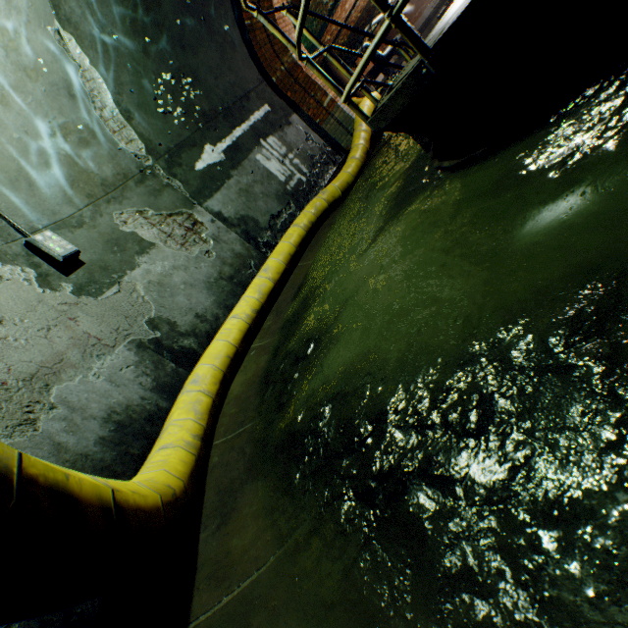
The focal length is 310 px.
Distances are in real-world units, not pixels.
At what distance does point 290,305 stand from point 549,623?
166 inches

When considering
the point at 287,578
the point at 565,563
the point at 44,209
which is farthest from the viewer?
the point at 44,209

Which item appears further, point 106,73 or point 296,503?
point 106,73

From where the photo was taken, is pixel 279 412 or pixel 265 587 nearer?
pixel 265 587

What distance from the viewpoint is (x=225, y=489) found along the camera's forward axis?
2.26m

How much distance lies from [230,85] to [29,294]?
230 inches

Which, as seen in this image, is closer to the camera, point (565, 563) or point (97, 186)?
point (565, 563)

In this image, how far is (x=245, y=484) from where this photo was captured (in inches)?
85.5

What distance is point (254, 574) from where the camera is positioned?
1.44 meters

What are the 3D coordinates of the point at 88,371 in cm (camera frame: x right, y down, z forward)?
(-221, 56, 308)

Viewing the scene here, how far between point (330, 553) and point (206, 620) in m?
0.63

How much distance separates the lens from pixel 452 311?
73.0 inches

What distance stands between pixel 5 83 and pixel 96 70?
129 cm

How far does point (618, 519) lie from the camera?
706 millimetres

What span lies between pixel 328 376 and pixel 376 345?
556 mm

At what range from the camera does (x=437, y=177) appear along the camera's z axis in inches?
121

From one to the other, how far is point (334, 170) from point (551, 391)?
7786mm

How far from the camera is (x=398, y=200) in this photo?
419 cm

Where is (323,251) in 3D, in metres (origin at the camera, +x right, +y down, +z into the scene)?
(0.16, -1.08, 5.45)

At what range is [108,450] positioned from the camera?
257 centimetres

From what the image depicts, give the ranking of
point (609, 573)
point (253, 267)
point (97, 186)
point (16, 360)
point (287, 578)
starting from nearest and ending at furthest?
point (609, 573), point (287, 578), point (16, 360), point (97, 186), point (253, 267)

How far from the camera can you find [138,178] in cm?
491

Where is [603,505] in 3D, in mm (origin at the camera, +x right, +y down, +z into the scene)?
(683, 452, 740)
